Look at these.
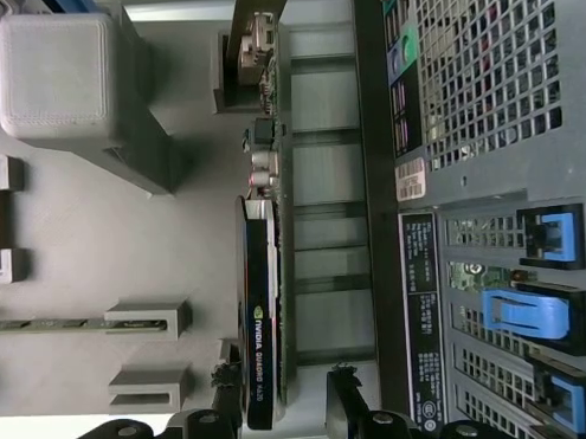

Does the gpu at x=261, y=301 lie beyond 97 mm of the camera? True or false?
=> true
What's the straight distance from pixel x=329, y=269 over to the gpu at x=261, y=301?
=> about 90 mm
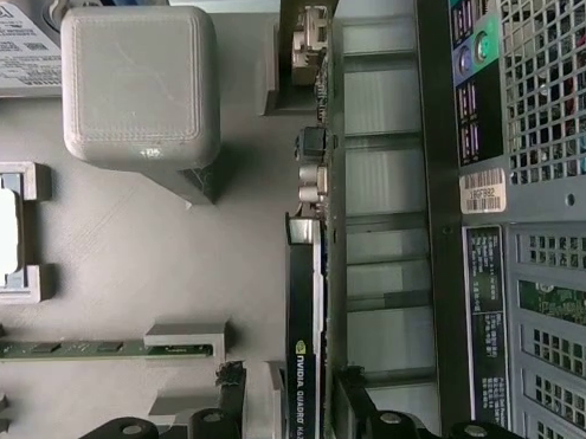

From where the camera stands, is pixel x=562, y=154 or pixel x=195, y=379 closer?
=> pixel x=562, y=154
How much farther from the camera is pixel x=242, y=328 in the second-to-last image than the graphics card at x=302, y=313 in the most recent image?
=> 30 mm
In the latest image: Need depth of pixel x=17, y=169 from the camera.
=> about 204 mm
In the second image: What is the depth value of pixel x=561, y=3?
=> about 152 mm
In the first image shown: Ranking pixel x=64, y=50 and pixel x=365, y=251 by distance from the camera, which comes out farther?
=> pixel x=365, y=251
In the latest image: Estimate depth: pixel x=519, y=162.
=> about 176 mm
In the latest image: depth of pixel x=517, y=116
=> about 176 mm
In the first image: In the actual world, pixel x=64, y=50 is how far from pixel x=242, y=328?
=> about 115 mm
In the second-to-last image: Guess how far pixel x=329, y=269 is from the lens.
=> about 256 mm
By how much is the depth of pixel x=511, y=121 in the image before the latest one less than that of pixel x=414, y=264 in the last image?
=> 99 mm
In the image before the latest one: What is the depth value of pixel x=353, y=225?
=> about 258 mm
